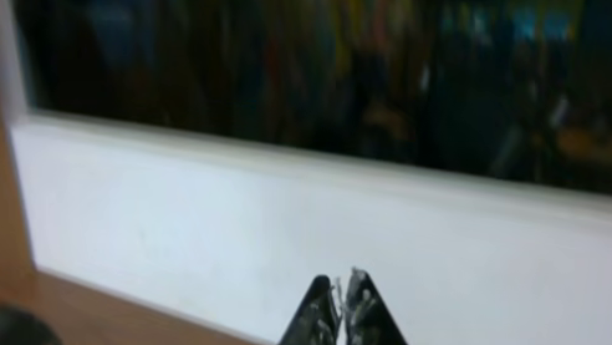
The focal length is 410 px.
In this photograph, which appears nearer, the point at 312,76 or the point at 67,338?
the point at 312,76

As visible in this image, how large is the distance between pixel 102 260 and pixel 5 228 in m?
0.236

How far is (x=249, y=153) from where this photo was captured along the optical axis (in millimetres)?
701

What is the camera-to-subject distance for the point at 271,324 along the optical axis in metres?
0.777

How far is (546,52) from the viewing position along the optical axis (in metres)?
0.531

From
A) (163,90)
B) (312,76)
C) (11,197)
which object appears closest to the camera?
(312,76)

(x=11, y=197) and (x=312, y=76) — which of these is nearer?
(x=312, y=76)

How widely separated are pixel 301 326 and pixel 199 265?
78.2cm

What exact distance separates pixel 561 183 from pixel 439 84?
0.228 m

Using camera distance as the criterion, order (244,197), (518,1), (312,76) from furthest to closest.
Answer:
1. (244,197)
2. (312,76)
3. (518,1)

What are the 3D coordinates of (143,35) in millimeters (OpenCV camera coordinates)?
(-305, -259, 775)

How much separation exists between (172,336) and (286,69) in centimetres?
56.0

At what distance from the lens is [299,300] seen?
735mm

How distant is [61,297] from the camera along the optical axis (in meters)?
0.928

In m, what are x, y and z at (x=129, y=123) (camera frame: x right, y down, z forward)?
(-0.358, -0.100, 0.847)

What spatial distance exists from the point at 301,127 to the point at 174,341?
1.585 ft

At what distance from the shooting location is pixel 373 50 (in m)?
0.618

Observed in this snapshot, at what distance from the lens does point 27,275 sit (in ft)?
3.275

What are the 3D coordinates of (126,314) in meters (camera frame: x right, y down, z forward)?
(-0.375, 0.297, 0.875)

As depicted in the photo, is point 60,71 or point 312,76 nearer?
point 312,76

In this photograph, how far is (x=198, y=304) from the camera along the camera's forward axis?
0.842m

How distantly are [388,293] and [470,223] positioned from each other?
0.599 ft

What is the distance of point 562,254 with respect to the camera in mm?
533
